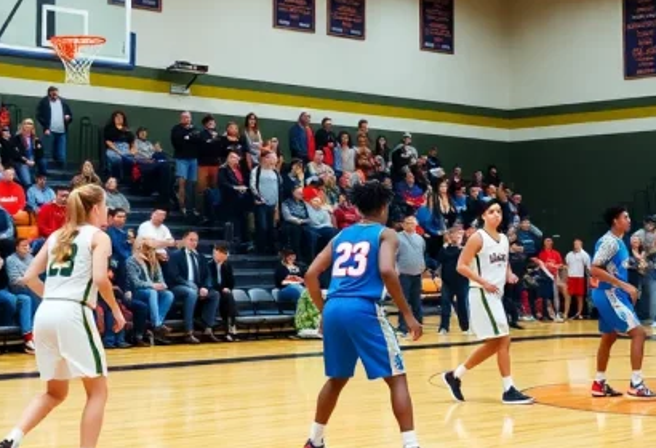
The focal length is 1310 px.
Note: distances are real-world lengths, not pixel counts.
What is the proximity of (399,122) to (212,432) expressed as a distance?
18792 mm

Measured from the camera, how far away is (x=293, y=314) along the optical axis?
20306 mm

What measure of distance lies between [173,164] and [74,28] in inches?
176

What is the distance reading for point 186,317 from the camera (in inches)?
732

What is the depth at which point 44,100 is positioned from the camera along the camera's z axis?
20815 millimetres

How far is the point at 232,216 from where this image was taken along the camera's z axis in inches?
860

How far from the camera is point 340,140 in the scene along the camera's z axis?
24308 mm

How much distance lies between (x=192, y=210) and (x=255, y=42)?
4.65m

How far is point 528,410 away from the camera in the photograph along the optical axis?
10969mm

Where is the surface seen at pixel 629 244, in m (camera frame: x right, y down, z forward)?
(5.49, 0.36, 23.76)

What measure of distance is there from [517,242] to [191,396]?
41.6 feet

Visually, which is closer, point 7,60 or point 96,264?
point 96,264

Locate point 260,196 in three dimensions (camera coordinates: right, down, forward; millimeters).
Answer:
(-1115, -461, 21478)

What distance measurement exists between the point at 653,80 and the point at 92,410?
23000mm

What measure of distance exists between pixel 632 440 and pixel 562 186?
20.9 meters

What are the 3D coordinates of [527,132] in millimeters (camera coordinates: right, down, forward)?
(4639, -2143, 30370)

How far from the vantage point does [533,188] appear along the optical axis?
3017 cm

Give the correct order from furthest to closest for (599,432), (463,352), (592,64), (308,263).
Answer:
(592,64)
(308,263)
(463,352)
(599,432)

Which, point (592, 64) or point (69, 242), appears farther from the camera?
point (592, 64)

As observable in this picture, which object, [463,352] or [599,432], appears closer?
[599,432]

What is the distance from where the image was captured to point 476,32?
29.9m

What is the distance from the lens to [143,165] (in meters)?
21.7

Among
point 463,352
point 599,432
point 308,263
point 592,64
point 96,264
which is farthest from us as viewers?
point 592,64
